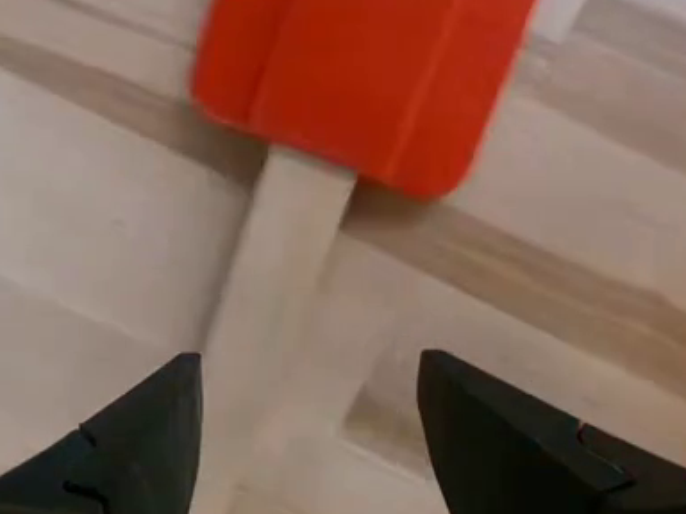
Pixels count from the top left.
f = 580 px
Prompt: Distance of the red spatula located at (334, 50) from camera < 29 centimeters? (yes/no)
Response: yes

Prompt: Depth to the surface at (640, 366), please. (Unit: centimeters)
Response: roughly 14.1 centimeters

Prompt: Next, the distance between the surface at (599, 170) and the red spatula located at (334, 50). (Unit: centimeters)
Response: roughly 6.4 centimeters

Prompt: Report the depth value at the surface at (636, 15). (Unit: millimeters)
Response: roughly 132 millimeters

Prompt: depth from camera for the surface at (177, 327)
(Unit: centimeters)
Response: roughly 13.3 centimeters

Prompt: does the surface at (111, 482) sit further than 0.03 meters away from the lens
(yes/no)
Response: yes

